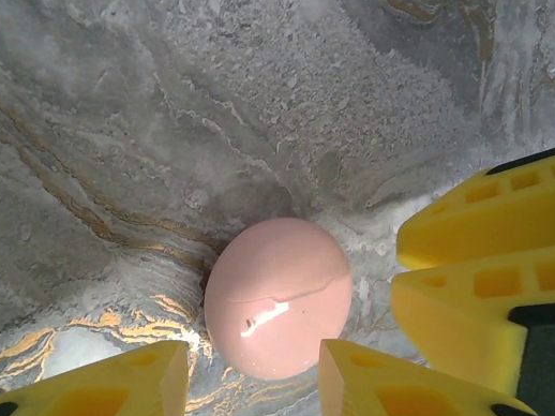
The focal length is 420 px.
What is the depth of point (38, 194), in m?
0.101
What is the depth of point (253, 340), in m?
0.117
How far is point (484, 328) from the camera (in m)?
0.086
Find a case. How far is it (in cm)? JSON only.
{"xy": [275, 294], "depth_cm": 11.8}
